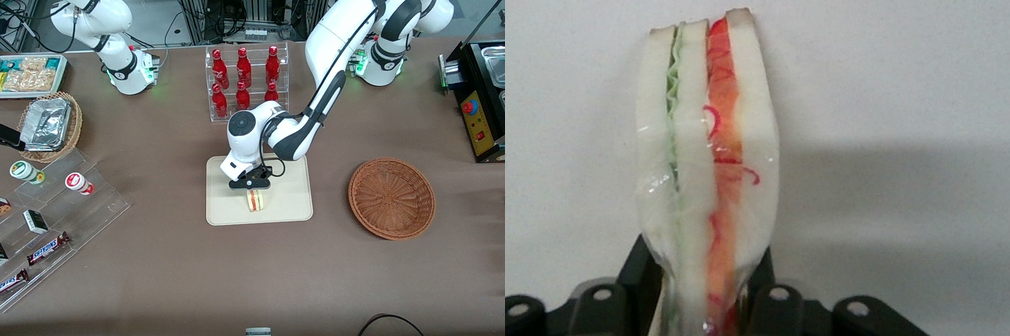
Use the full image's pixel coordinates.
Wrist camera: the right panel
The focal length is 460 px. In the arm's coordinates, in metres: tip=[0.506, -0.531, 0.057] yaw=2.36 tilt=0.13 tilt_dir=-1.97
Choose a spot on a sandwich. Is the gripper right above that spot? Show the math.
Sandwich: pixel (708, 140)
Where the gripper would land: (705, 257)
Error right in the image ≈ 0.004 m
Error up in the image ≈ 0.045 m
Image right, in the arm's axes = (cos(yaw), sin(yaw)) = (cos(2.36), sin(2.36)) = (-0.710, 0.704)
Image up, in the arm's axes = (-sin(yaw), cos(yaw)) = (-0.704, -0.710)
Move = error right × image right + error up × image up = 0.004 × (-0.710, 0.704) + 0.045 × (-0.704, -0.710) = (-0.035, -0.029) m
Target = tip + move = (0.506, -0.531) + (-0.035, -0.029) = (0.471, -0.560) m
Distance to move = √((-0.035)² + (-0.029)²) = 0.045 m
Lined up (within 0.02 m)? 0.045 ≥ 0.02, so no
